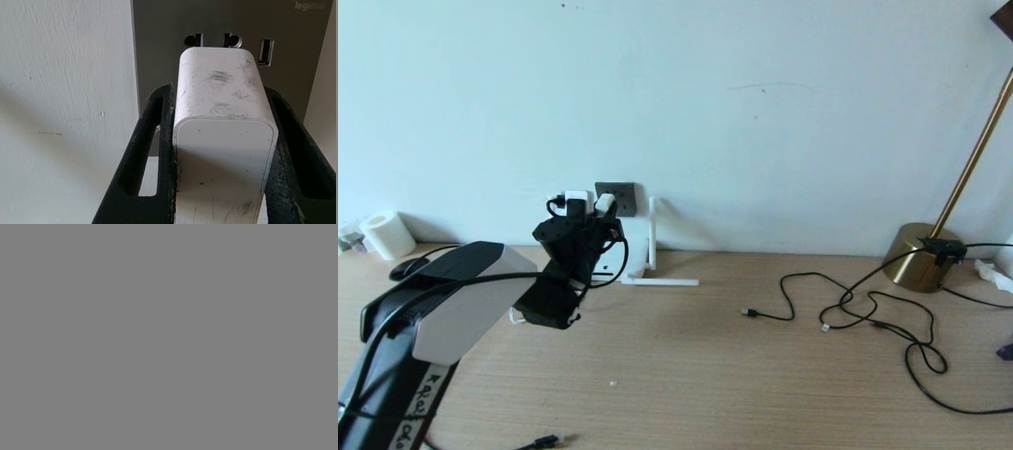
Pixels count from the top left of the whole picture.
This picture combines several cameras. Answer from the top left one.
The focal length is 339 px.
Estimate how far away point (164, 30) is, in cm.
15.1
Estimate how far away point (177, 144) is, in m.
0.10
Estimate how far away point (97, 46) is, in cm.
16.2
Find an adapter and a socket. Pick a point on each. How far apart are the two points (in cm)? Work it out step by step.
Adapter: pixel (223, 126), depth ~ 9.3 cm
Socket: pixel (294, 23), depth ~ 15.3 cm
Difference across the image ~ 5.9 cm
Depth difference = 15.3 - 9.3 = 6.0 cm
Distance = sqrt(difference across the image**2 + depth difference**2) = sqrt(5.9**2 + 6.0**2) = 8.4 cm
